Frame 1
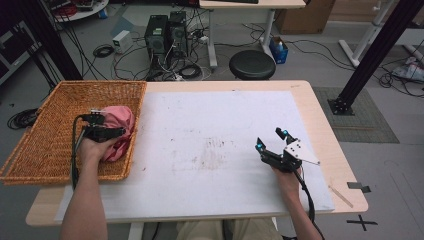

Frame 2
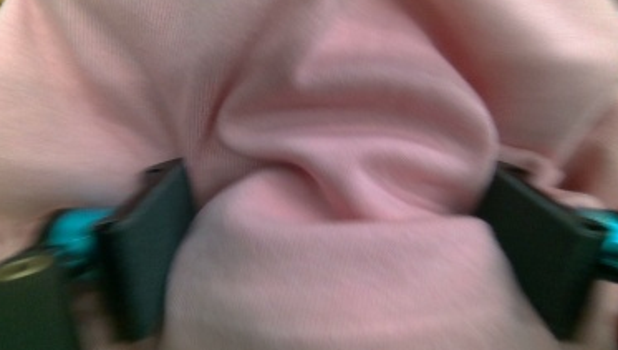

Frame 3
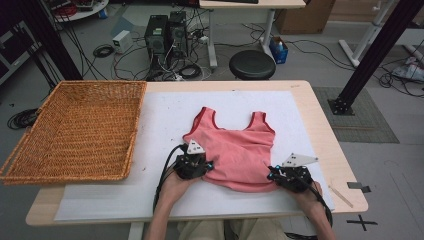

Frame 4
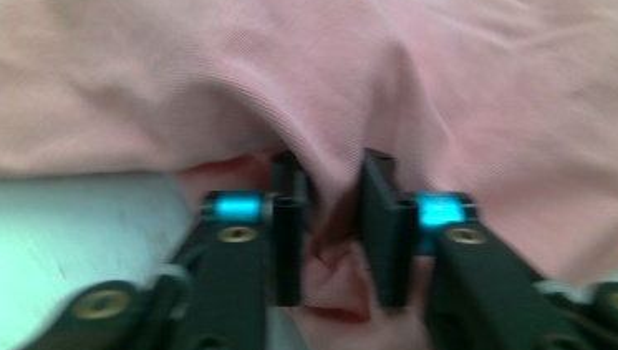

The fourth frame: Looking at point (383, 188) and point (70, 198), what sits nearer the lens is point (383, 188).
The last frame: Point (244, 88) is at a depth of 9.8 centimeters.
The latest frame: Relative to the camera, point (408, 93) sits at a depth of 12.7 centimeters.
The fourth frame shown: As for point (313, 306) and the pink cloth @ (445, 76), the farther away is the pink cloth @ (445, 76).
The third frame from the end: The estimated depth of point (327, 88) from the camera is 8.2 centimeters.
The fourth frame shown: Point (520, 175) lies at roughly 12.1 centimeters from the camera.
